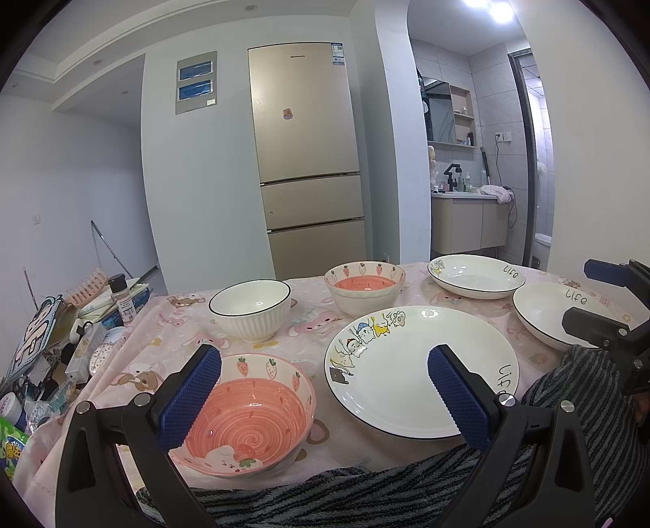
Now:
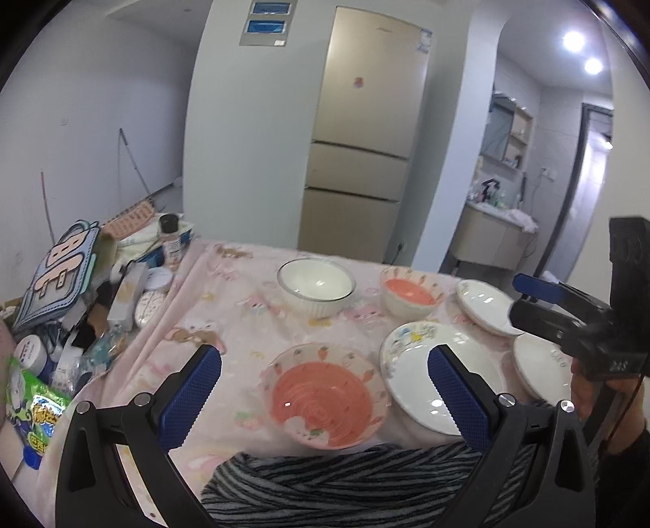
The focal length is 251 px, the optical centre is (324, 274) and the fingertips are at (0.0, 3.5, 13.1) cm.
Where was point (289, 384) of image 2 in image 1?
[213, 411]
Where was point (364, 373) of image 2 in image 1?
[292, 379]
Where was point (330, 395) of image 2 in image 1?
[266, 418]
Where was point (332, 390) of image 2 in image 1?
[268, 411]
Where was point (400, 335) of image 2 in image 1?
[357, 331]
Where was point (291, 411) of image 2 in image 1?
[216, 442]
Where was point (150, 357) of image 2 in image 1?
[94, 399]
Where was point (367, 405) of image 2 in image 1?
[303, 419]
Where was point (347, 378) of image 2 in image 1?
[279, 392]
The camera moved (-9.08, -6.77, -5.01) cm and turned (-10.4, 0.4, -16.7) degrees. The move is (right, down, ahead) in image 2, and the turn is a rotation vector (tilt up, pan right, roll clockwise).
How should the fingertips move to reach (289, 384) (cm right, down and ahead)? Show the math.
Match in image 1: (213, 411)
Lens distortion: too large to triangulate
Estimated depth ≈ 25.6 cm
Right of the camera ≈ -3.9 cm
Down from the camera ≈ 12.1 cm
From the fingertips = (right, down, depth) − fingertips = (-3.9, 12.1, 25.6) − (0.0, 3.5, 13.1) = (-3.9, 8.6, 12.5) cm
Between the fingers? no
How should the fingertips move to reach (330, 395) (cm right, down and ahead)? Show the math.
Match in image 1: (266, 418)
Lens distortion: too large to triangulate
Estimated depth ≈ 26.5 cm
Right of the camera ≈ 0.6 cm
Down from the camera ≈ 14.0 cm
From the fingertips = (right, down, depth) − fingertips = (0.6, 14.0, 26.5) − (0.0, 3.5, 13.1) = (0.6, 10.5, 13.4) cm
Between the fingers? no
